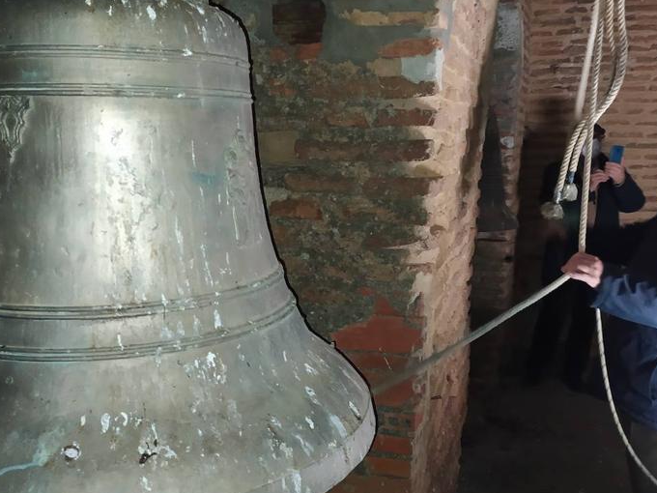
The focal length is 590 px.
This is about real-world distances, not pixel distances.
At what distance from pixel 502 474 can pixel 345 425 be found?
3030 millimetres

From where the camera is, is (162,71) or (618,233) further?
(618,233)

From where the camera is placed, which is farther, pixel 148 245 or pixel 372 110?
pixel 372 110

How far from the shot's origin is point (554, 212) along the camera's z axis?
2.06m

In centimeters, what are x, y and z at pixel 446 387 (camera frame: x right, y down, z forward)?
(54, 64, 264)

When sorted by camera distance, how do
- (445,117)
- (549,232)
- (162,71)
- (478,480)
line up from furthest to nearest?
(549,232)
(478,480)
(445,117)
(162,71)

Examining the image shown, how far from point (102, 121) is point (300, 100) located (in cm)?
120

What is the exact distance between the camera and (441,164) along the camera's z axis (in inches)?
78.7

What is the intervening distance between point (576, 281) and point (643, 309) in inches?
111

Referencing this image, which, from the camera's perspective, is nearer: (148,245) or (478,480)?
(148,245)

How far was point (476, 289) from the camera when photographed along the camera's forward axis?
4847 millimetres

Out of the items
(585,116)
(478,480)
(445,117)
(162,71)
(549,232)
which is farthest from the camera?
(549,232)

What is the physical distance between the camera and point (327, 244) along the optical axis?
207 cm

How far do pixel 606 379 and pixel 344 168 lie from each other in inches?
50.0

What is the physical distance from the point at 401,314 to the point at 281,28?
3.41 ft

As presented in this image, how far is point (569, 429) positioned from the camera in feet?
13.3

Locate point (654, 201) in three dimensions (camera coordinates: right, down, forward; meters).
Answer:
(2.91, -0.40, 5.13)

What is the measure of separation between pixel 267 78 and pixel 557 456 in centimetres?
309

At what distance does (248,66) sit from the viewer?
1.07 meters

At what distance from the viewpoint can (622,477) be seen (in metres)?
3.49

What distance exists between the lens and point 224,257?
3.23 ft

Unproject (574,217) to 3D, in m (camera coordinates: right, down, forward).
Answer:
(1.92, -0.23, 4.53)

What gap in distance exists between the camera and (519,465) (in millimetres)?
3652
